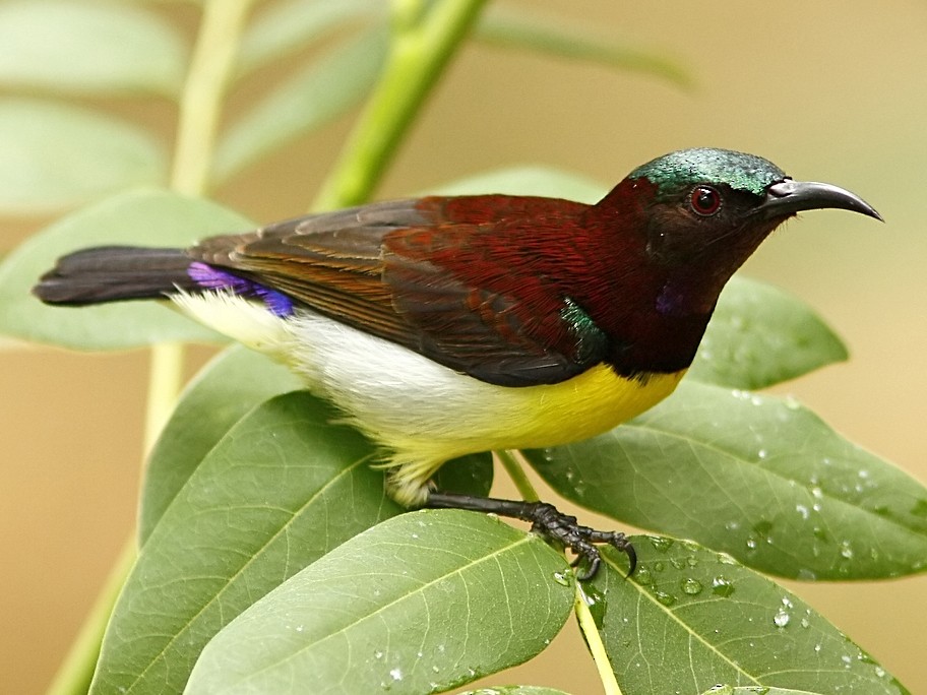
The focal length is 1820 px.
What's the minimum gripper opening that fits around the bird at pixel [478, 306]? 3.6 centimetres
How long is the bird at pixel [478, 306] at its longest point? 9.3 centimetres
